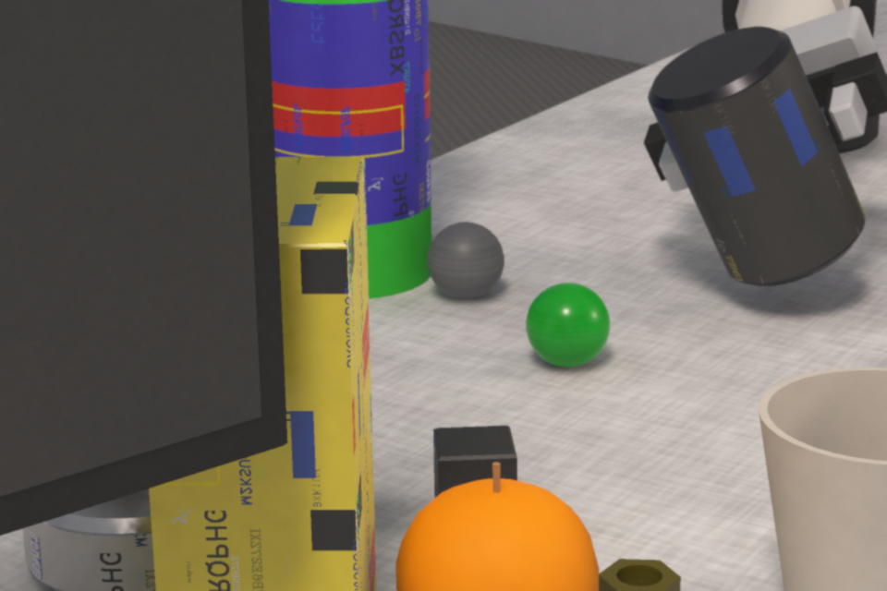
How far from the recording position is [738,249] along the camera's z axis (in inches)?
39.69

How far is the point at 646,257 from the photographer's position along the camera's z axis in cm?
112.3

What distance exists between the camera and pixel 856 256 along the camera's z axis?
3.674 feet

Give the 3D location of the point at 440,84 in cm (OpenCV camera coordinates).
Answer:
(-0.9, -55.9, 544.6)

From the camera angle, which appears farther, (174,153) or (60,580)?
(60,580)

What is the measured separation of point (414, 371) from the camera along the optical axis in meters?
0.969

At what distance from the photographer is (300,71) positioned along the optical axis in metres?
1.028

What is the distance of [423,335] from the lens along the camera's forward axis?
3.326 feet

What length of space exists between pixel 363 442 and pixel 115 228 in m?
0.163

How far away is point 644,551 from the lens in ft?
2.588

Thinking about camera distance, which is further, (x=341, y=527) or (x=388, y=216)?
(x=388, y=216)

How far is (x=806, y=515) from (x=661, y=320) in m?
0.336

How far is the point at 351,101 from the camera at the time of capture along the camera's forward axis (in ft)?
3.376

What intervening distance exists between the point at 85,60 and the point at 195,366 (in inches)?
3.76

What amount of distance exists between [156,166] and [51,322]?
0.050 m

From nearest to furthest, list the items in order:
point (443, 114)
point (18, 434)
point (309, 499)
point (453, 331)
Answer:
1. point (18, 434)
2. point (309, 499)
3. point (453, 331)
4. point (443, 114)

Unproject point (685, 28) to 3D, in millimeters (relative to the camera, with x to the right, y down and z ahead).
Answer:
(646, -715, 5495)
